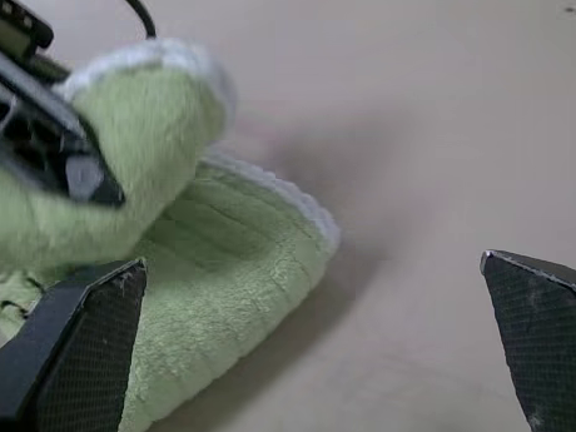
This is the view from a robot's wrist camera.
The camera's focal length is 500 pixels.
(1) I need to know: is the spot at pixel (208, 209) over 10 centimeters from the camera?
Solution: Yes.
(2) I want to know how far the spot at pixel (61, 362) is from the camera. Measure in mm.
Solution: It's about 62 millimeters away.
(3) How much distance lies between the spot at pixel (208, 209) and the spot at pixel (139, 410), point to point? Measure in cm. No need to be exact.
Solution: I'd say 8 centimeters.
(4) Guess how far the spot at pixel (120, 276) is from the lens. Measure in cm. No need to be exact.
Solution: 9 centimeters.
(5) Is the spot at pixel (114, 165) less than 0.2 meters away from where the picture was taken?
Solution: Yes.
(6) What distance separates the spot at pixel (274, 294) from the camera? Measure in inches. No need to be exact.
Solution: Its depth is about 7 inches.
